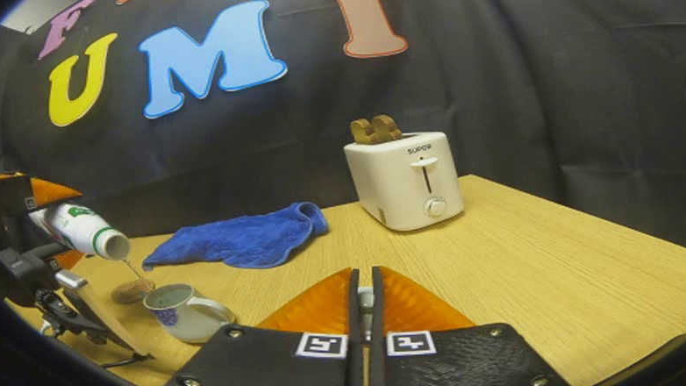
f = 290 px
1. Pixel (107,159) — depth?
586 millimeters
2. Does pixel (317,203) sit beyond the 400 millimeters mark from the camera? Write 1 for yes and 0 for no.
1
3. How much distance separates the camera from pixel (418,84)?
609 millimeters
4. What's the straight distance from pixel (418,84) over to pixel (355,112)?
169 millimeters
